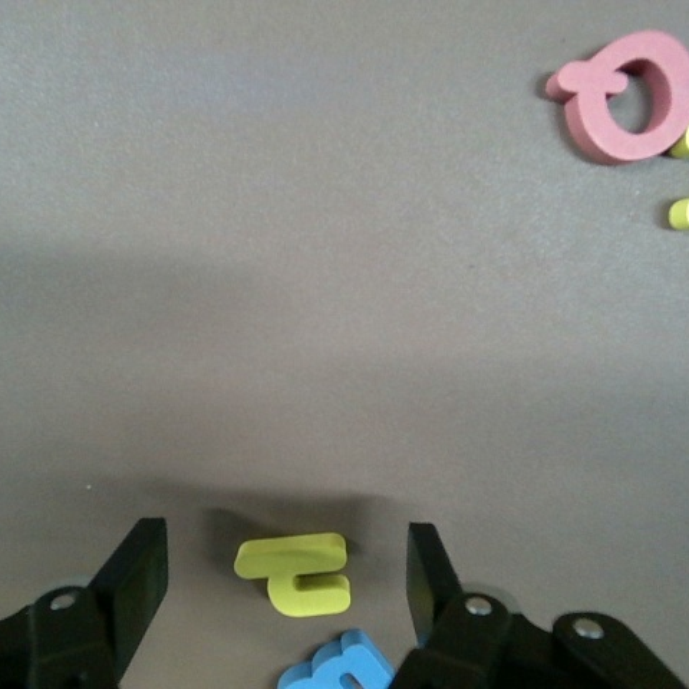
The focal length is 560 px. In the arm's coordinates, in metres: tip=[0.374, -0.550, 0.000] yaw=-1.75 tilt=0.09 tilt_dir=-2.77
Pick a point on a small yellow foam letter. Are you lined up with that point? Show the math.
Small yellow foam letter: at (296, 573)
Spot straight below the gripper: (286, 560)
Offset right in the picture ≈ 0.003 m
Offset up in the picture ≈ -0.004 m
Picture right, in the arm's axes = (cos(yaw), sin(yaw)) = (cos(-1.75), sin(-1.75)) = (-0.178, -0.984)
Picture up, in the arm's axes = (-sin(yaw), cos(yaw)) = (0.984, -0.178)
Move = offset right * picture right + offset up * picture up = 0.003 * (-0.178, -0.984) + (-0.004) * (0.984, -0.178) = (-0.004, -0.002) m
New position = tip + move = (0.374, -0.550) + (-0.004, -0.002) = (0.370, -0.552) m
Distance to move = sqrt((-0.004)^2 + (-0.002)^2) = 0.004 m
Lined up (within 0.02 m)? 0.004 < 0.02, so yes
